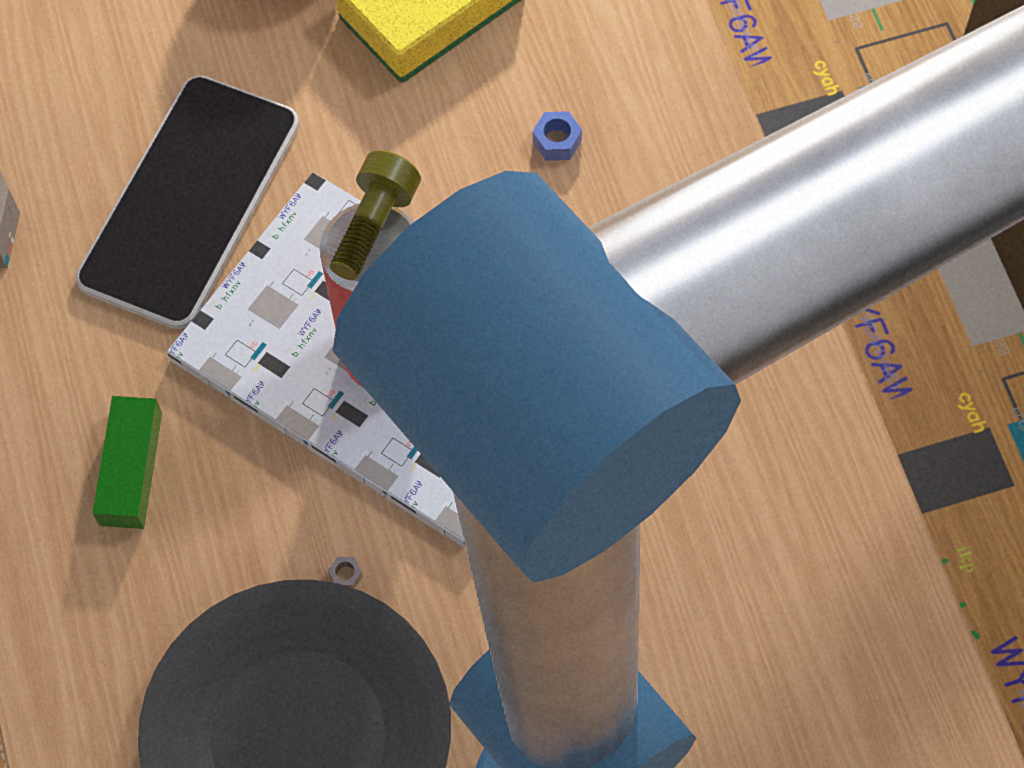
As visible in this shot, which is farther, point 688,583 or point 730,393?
point 688,583

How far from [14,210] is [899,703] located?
0.579 metres

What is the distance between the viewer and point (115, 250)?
1235 millimetres

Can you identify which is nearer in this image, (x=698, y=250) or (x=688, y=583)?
(x=698, y=250)

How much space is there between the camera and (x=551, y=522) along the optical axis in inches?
21.12

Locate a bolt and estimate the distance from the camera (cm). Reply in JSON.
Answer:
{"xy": [370, 216], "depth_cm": 105.9}

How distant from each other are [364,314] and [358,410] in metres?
0.632

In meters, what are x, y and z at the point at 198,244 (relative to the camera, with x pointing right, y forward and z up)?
(-0.183, 1.236, 0.081)

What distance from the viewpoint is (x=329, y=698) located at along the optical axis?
1.128 meters

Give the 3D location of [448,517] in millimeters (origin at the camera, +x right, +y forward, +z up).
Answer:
(-35, 1160, -73)

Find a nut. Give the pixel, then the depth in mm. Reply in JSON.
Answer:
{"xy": [345, 563], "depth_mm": 1158}

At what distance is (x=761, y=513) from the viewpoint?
117.2 centimetres

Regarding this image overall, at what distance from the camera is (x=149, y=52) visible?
1300 millimetres

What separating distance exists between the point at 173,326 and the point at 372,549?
7.06 inches

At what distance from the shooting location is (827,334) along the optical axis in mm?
1216

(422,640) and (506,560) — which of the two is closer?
(506,560)

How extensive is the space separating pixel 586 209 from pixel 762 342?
0.675 m

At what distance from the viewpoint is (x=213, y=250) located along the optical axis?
1234mm

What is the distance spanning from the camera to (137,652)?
1.145 metres
